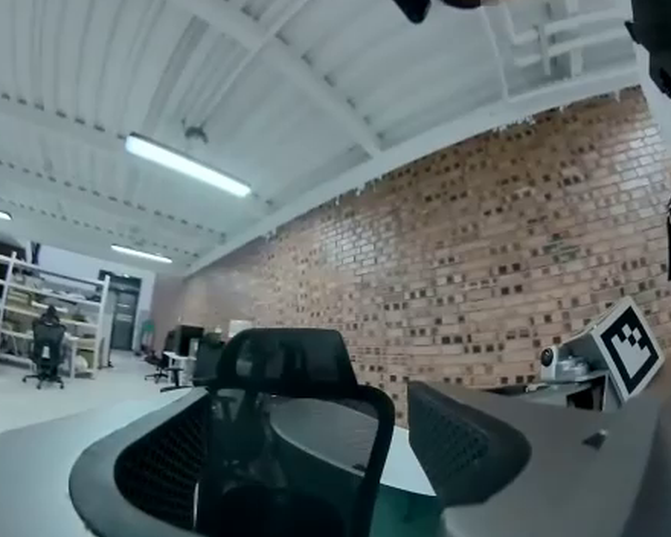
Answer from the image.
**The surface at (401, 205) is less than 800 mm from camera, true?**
no

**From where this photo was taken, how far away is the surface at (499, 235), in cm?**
Estimated at 124.9 cm.

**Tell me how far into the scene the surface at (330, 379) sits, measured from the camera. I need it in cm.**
Roughly 51.6 cm from the viewpoint.

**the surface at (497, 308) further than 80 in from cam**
no

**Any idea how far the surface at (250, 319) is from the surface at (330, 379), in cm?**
About 240.7 cm apart.

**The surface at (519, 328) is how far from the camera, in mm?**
1072 mm from the camera.

